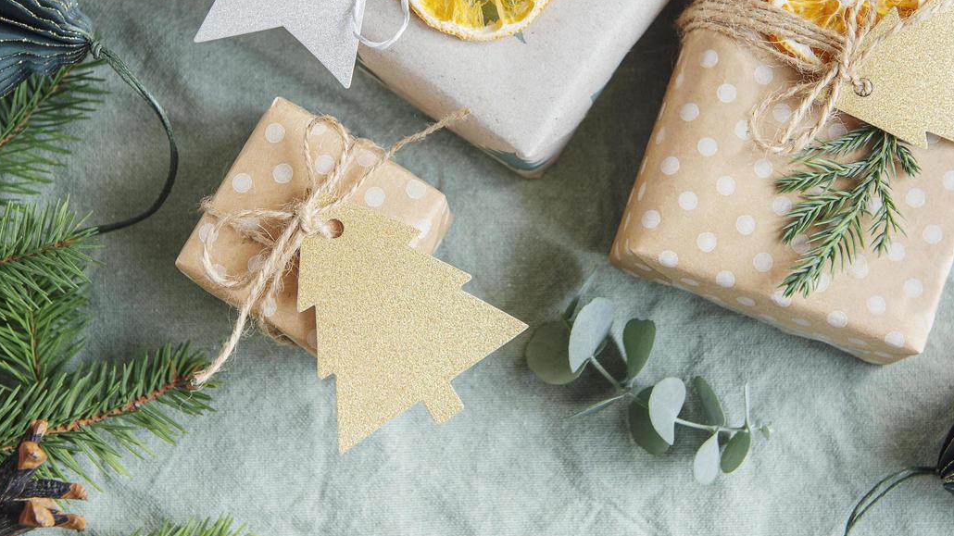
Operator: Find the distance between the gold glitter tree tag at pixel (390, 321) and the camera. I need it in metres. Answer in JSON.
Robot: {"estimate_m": 0.38}
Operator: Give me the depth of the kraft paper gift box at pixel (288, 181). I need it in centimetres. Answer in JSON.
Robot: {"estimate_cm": 39}
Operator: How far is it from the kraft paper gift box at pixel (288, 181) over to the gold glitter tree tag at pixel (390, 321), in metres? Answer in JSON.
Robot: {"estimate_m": 0.05}
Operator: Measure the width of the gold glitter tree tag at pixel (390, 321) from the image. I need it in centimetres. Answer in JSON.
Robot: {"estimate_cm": 7}
